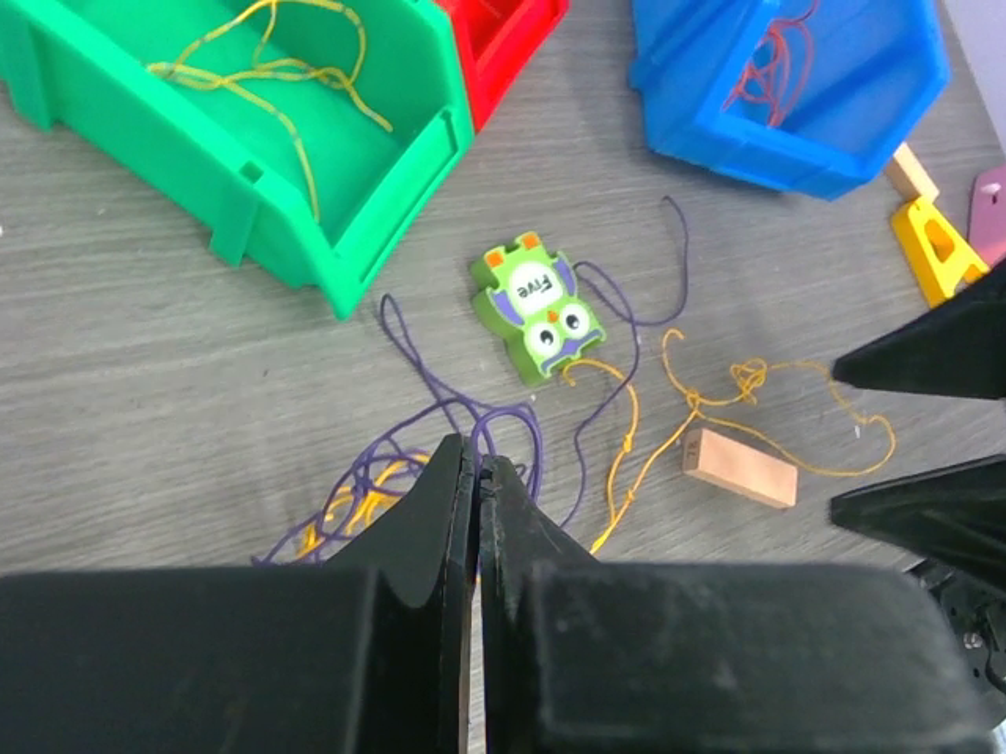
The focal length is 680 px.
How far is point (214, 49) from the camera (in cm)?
31.5
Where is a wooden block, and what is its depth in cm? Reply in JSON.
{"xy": [723, 462], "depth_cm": 38.1}
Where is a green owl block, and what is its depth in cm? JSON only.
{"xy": [530, 307], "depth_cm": 34.1}
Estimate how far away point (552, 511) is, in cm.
34.1
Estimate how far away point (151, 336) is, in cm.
27.8
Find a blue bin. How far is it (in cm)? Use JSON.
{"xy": [876, 79], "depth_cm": 42.9}
